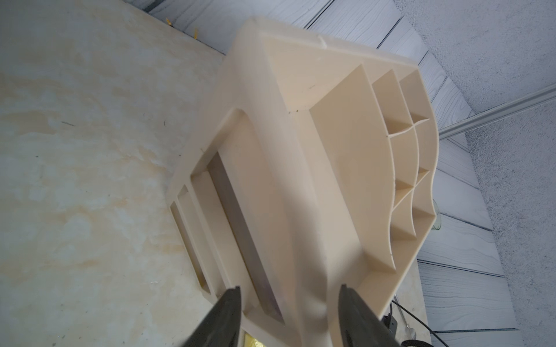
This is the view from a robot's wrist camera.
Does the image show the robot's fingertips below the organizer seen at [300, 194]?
Yes.
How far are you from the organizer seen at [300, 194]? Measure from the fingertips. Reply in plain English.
The distance from the fingertips to the organizer seen at [300, 194] is 5.1 cm.
